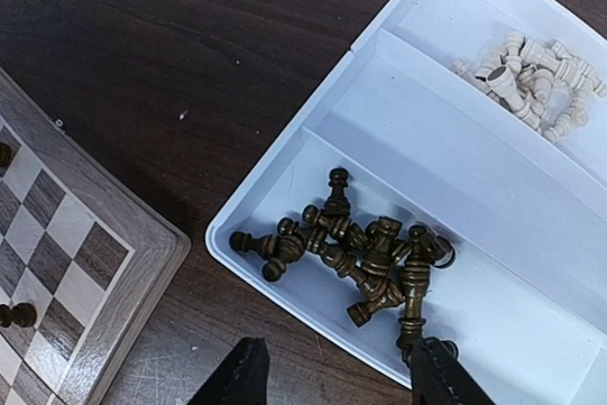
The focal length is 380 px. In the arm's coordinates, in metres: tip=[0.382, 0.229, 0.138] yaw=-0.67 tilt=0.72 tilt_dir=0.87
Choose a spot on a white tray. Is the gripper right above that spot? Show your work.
White tray: pixel (566, 230)
Spot straight below the gripper: (334, 313)
Error right in the image ~ 0.159 m
Error up in the image ~ 0.041 m
Image right, in the arm's axes = (cos(yaw), sin(yaw)) = (cos(-0.67), sin(-0.67)) = (0.784, -0.621)
Image up, in the arm's axes = (-sin(yaw), cos(yaw)) = (0.621, 0.784)
Move = error right * image right + error up * image up = 0.159 * (0.784, -0.621) + 0.041 * (0.621, 0.784) = (0.150, -0.067) m
Target = tip + move = (0.382, 0.229) + (0.150, -0.067) = (0.532, 0.162) m
Length of the move = sqrt(0.150**2 + (-0.067)**2) = 0.164 m
Lined up (within 0.02 m)? 0.164 >= 0.02, so no
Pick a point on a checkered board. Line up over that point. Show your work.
Checkered board: pixel (42, 250)
Spot straight below the gripper: (334, 313)
Error right in the image ~ -0.189 m
Error up in the image ~ 0.026 m
Image right, in the arm's axes = (cos(yaw), sin(yaw)) = (cos(-0.67), sin(-0.67)) = (0.784, -0.621)
Image up, in the arm's axes = (-sin(yaw), cos(yaw)) = (0.621, 0.784)
Move = error right * image right + error up * image up = -0.189 * (0.784, -0.621) + 0.026 * (0.621, 0.784) = (-0.132, 0.138) m
Target = tip + move = (0.382, 0.229) + (-0.132, 0.138) = (0.250, 0.367) m
Length of the move = sqrt((-0.132)**2 + 0.138**2) = 0.191 m
Lined up before moving (within 0.02 m)? 0.191 >= 0.02, so no
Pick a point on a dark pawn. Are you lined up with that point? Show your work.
Dark pawn: pixel (21, 315)
Spot straight below the gripper: (334, 313)
Error right in the image ~ -0.198 m
Error up in the image ~ -0.018 m
Image right, in the arm's axes = (cos(yaw), sin(yaw)) = (cos(-0.67), sin(-0.67)) = (0.784, -0.621)
Image up, in the arm's axes = (-sin(yaw), cos(yaw)) = (0.621, 0.784)
Move = error right * image right + error up * image up = -0.198 * (0.784, -0.621) + (-0.018) * (0.621, 0.784) = (-0.166, 0.109) m
Target = tip + move = (0.382, 0.229) + (-0.166, 0.109) = (0.216, 0.338) m
Length of the move = sqrt((-0.166)**2 + 0.109**2) = 0.199 m
Lined up (within 0.02 m)? 0.199 >= 0.02, so no
